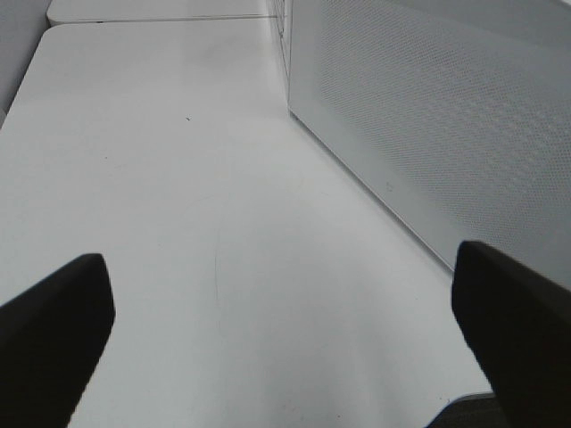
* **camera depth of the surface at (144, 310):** 15 in
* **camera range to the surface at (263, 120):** 21 in
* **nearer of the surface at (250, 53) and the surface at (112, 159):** the surface at (112, 159)
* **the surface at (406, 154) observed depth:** 15 in
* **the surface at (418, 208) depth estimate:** 16 in
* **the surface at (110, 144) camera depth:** 20 in
